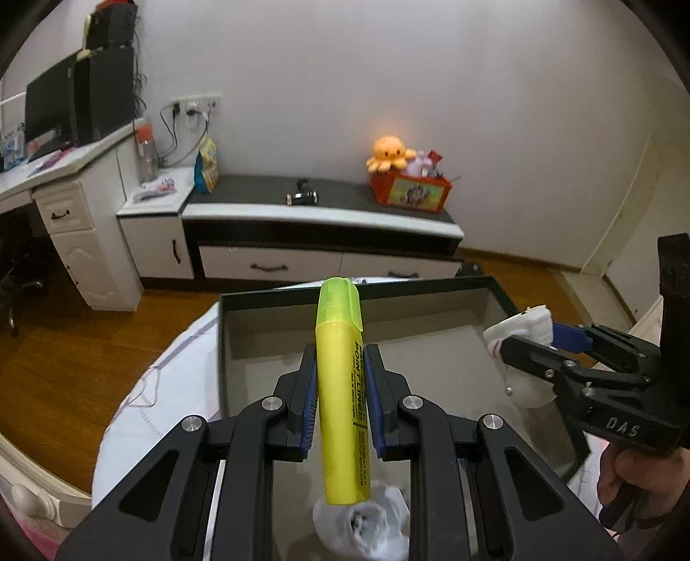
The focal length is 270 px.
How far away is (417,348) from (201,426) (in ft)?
0.718

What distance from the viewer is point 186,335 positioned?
0.215m

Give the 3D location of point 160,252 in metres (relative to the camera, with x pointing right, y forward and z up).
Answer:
(-0.736, 0.916, 0.128)

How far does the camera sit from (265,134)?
3.300ft

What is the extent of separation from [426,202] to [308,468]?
3.824 feet

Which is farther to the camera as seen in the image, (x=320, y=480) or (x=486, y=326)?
(x=486, y=326)

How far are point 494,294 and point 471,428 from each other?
24.0 centimetres

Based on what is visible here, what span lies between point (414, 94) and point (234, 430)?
4.274ft

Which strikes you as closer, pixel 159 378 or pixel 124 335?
pixel 159 378

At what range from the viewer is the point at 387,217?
1045 mm

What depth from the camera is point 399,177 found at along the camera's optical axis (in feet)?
3.354

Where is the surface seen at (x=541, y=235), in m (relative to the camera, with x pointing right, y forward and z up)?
(1.636, 1.657, 0.388)

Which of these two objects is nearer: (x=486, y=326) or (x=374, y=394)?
(x=374, y=394)

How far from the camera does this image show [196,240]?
0.934 metres

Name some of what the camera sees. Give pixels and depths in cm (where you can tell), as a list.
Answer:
- yellow highlighter (341,389): 9.6 cm
- striped white cover (151,389): 16.8 cm
- white toy (534,325): 14.4 cm
- orange plush (390,152): 98.4 cm
- white desk (65,203)
- open box (268,302): 19.7 cm

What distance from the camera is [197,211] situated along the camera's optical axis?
2.833 ft

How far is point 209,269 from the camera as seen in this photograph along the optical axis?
1.044 metres

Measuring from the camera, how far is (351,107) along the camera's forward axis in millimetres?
971
